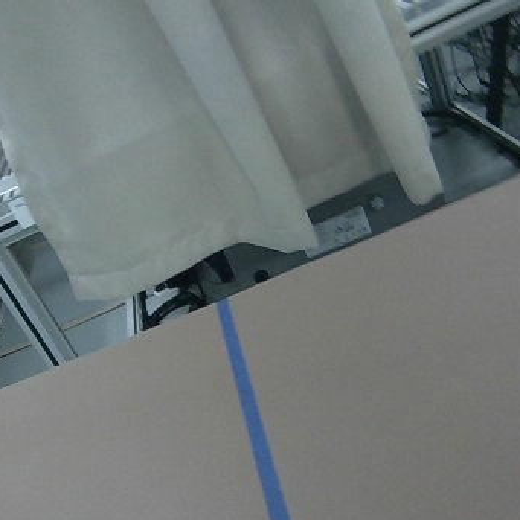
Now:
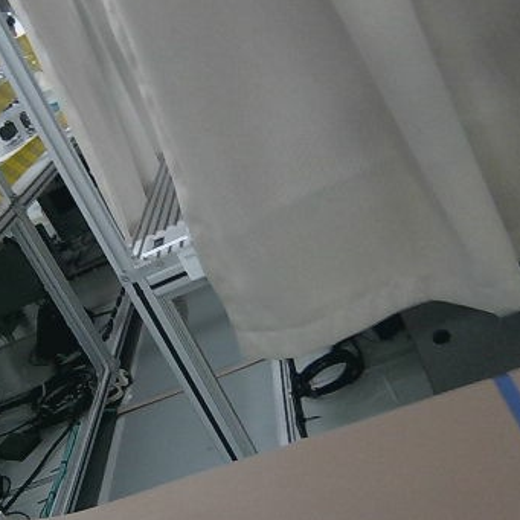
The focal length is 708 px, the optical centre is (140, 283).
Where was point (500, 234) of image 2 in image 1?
[286, 180]
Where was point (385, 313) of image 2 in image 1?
[200, 255]
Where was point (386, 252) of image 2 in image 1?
[196, 198]
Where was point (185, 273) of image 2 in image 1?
[16, 222]
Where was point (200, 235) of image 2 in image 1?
[27, 185]
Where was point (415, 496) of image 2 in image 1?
[141, 394]
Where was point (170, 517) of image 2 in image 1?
out of view
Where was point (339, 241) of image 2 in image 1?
[153, 189]
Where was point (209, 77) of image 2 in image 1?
[25, 34]
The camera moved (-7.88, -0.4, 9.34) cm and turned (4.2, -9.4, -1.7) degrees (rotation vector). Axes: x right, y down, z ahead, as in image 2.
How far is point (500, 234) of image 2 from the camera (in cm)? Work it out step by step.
In image 1: (286, 180)
Lens distortion: small
With the camera's turn undone = (286, 180) rotated by (-4.2, 9.4, 1.7) degrees = (413, 235)
Shift in x = 413 − 500 = -87 px
Pixels from centre = 413 − 140 = 273 px
Depth = (focal length × move right − pixels from centre × move ahead) ÷ shift = (708 × (-7.88) − 273 × 9.34) ÷ (-87) = (-5579.04 − 2549.82) ÷ (-87) = -8128.86 ÷ (-87) = 93.4 cm
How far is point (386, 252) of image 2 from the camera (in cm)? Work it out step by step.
In image 1: (196, 198)
Lens distortion: small
With the camera's turn undone = (196, 198) rotated by (-4.2, 9.4, 1.7) degrees = (317, 252)
Shift in x = 317 − 386 = -69 px
Pixels from centre = 317 − 140 = 177 px
Depth = (focal length × move right − pixels from centre × move ahead) ÷ shift = (708 × (-7.88) − 177 × 9.34) ÷ (-69) = (-5579.04 − 1653.18) ÷ (-69) = -7232.22 ÷ (-69) = 104.8 cm
